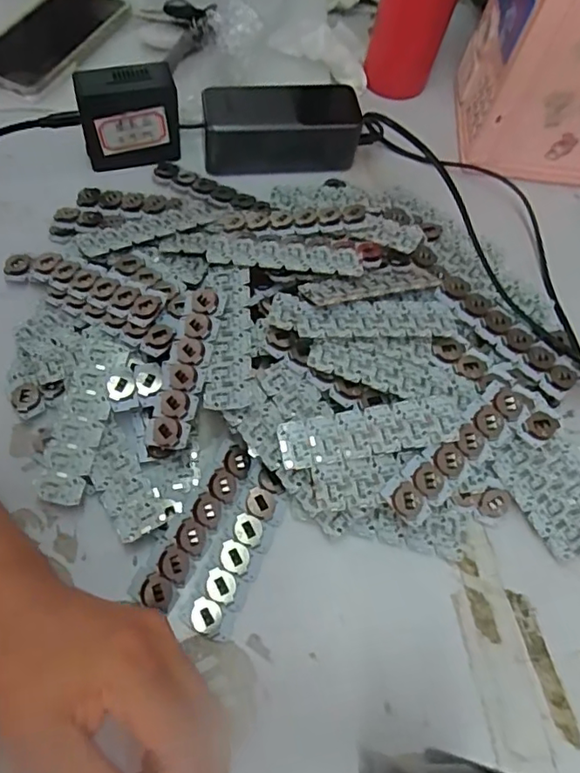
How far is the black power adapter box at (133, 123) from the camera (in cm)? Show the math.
Edge pixels: (122, 65), (136, 167)
Real size ~ 8.3 cm
Apparent size = sqrt((136 - 122)**2 + (167 - 65)**2) = 103 px
Focal length ~ 560 px
Depth = focal length * real size / apparent size = 560 * 8.3 / 103 = 45.1 cm
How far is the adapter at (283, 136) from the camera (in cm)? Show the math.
Edge pixels: (204, 130), (362, 124)
Real size ~ 13.5 cm
Apparent size = sqrt((362 - 204)**2 + (130 - 124)**2) = 158 px
Depth = focal length * real size / apparent size = 560 * 13.5 / 158 = 47.8 cm
